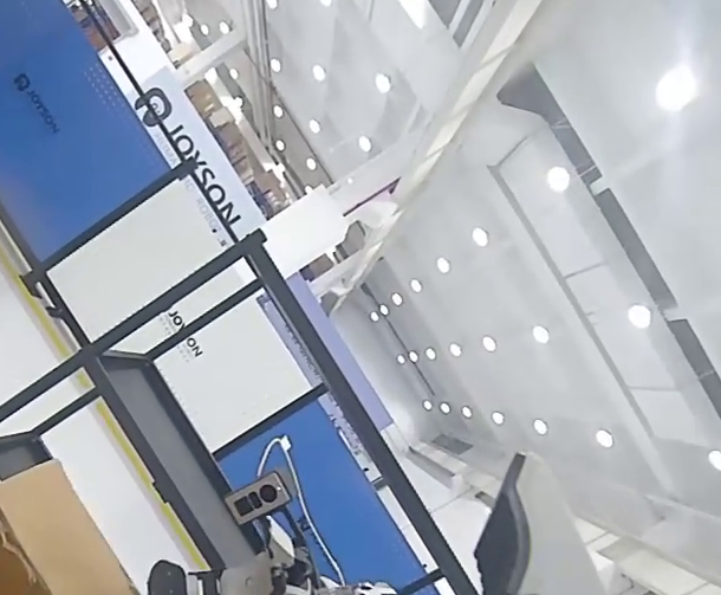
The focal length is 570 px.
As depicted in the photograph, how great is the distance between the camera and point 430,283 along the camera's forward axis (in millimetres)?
6738

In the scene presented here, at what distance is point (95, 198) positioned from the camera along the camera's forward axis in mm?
3062

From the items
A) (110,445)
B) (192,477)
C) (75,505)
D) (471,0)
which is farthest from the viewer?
(471,0)

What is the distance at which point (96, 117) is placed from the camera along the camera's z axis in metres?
3.101

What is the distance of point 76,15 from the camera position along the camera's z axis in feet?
10.705

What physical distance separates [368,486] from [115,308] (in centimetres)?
170.9

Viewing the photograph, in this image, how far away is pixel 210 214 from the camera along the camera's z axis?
10.534 feet

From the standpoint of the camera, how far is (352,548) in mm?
2976

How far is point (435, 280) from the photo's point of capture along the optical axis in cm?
674.7

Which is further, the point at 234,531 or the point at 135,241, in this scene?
the point at 135,241

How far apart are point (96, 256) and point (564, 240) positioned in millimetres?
4490

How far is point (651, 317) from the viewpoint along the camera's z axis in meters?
5.889

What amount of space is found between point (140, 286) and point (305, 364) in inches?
39.71

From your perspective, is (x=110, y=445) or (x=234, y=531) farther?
(x=110, y=445)

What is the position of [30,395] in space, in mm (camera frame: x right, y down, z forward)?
(-557, 152, 872)

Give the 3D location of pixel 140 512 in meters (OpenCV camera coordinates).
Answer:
(-1.095, 1.061, 2.599)

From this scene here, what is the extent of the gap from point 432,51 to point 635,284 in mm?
2756

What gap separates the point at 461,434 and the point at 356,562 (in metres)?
3.980

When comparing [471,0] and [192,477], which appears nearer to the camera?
[192,477]

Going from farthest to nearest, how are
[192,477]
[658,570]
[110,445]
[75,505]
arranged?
[658,570] > [110,445] > [192,477] > [75,505]

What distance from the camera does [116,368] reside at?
967mm

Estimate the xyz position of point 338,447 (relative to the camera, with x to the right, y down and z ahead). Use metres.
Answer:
(-0.101, 0.795, 3.031)

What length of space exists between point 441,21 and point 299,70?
137.9 cm
